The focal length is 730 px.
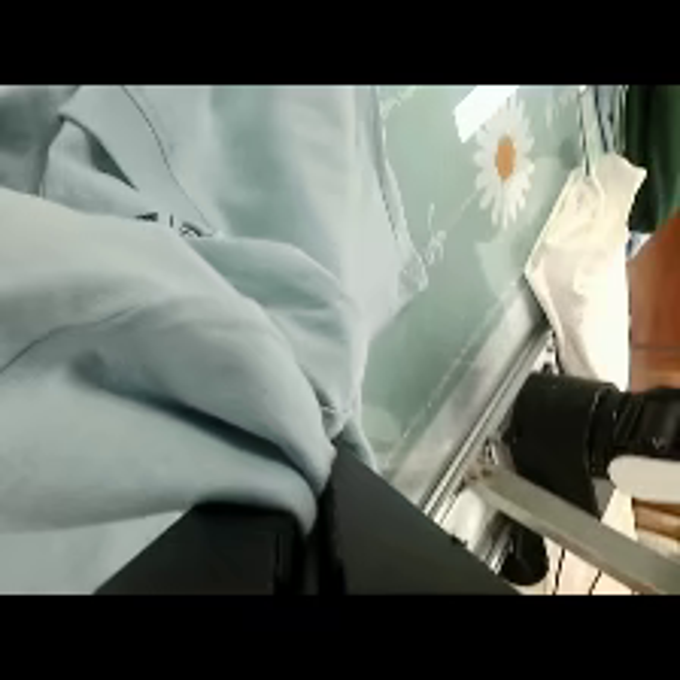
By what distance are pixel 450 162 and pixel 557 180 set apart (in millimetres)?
222

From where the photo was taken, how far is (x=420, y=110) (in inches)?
20.67

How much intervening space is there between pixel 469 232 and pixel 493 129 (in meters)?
0.093

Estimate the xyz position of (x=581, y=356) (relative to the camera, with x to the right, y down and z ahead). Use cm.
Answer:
(27.6, 0.5, 75.9)

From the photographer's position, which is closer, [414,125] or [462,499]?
[414,125]

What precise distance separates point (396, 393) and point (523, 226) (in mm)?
250

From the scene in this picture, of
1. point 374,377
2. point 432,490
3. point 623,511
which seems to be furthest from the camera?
point 623,511

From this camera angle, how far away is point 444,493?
0.600 meters

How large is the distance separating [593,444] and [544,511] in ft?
0.329

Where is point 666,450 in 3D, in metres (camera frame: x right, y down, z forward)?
(0.288, 0.082, 0.600)

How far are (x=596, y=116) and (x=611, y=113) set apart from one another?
26mm

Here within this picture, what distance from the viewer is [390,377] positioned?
1.742ft

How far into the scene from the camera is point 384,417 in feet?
1.742

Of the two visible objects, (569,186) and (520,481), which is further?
(569,186)

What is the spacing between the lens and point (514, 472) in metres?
0.681

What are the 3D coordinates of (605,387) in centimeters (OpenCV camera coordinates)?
(25.9, 3.2, 65.4)

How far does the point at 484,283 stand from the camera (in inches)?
24.96

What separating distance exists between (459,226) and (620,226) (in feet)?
0.825

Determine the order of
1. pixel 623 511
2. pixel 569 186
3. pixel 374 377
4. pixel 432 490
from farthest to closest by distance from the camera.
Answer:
1. pixel 623 511
2. pixel 569 186
3. pixel 432 490
4. pixel 374 377

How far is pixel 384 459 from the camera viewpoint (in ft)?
1.760

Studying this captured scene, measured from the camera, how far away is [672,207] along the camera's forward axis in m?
0.901

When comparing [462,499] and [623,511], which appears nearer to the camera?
[462,499]

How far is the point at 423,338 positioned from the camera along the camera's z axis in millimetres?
563
